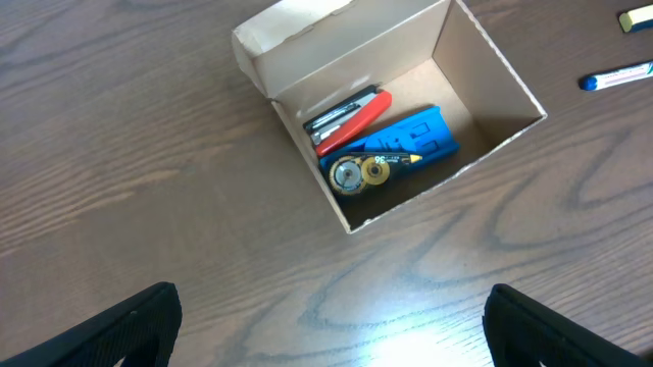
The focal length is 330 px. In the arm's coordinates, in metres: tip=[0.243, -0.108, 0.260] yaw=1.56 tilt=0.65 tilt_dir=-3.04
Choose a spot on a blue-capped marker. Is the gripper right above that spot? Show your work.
Blue-capped marker: pixel (597, 82)
Going straight down, the gripper lands at: (347, 260)
Gap right in the image ≈ 0.268 m
Gap up in the image ≈ 0.191 m
Image right, in the arm's axes = (cos(yaw), sin(yaw)) = (cos(1.56), sin(1.56)) = (0.011, 1.000)
Image up, in the arm's axes = (-sin(yaw), cos(yaw)) = (-1.000, 0.011)
Move = gap right × image right + gap up × image up = 0.268 × (0.011, 1.000) + 0.191 × (-1.000, 0.011) = (-0.188, 0.270) m
Target = tip + move = (0.243, -0.108) + (-0.188, 0.270) = (0.055, 0.162) m
Distance to move = √((-0.188)² + 0.270²) = 0.329 m
Lined up (within 0.02 m)? 0.329 ≥ 0.02, so no
